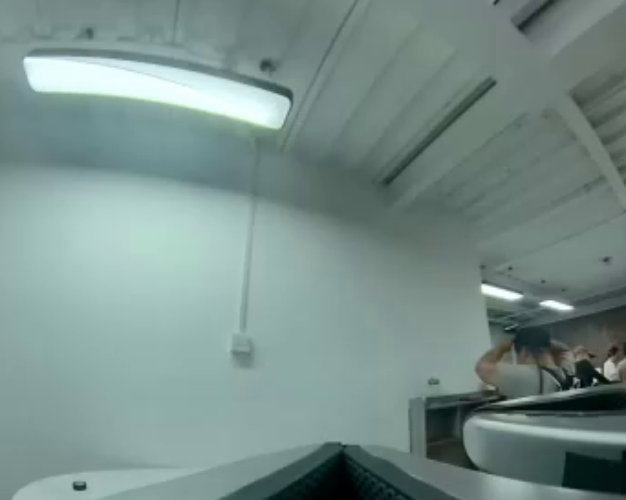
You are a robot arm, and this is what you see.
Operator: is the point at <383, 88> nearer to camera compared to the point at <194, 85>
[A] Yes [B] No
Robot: B
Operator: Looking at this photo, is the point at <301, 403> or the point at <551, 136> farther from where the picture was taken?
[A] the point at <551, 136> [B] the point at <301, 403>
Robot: A
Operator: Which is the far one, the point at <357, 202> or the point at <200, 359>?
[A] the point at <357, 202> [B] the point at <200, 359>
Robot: A
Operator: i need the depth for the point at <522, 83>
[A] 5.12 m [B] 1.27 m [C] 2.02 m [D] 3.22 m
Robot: B
